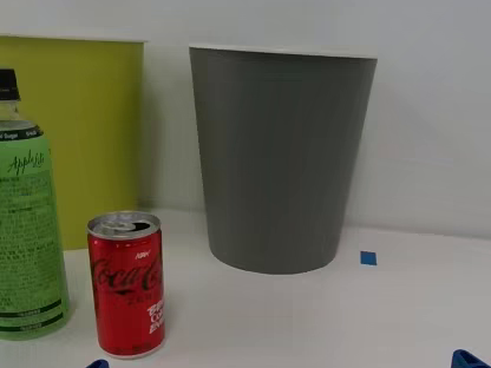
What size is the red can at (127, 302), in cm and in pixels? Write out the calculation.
Real span: about 11.3 cm
Opposite edges: (123, 211), (130, 357)
Span in pixels = sqrt((130 - 123)^2 + (357 - 211)^2) = 146 px
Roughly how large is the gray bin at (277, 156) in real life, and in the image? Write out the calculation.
Real span: about 22.7 cm
Opposite edges: (269, 273), (283, 54)
Span in pixels = sqrt((283 - 269)^2 + (273 - 54)^2) = 219 px
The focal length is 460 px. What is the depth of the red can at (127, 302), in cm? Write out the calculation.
Depth = focal length * real span / span in pixels = 460 * 11.3 / 146 = 35.6 cm
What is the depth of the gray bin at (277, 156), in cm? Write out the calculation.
Depth = focal length * real span / span in pixels = 460 * 22.7 / 219 = 47.7 cm
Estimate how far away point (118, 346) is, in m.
0.352
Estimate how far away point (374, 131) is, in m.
0.620
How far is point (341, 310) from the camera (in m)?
0.451
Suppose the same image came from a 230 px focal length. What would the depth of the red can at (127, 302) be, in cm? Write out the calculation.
Depth = focal length * real span / span in pixels = 230 * 11.3 / 146 = 17.8 cm
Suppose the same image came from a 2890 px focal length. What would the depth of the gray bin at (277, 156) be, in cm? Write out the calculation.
Depth = focal length * real span / span in pixels = 2890 * 22.7 / 219 = 299.6 cm
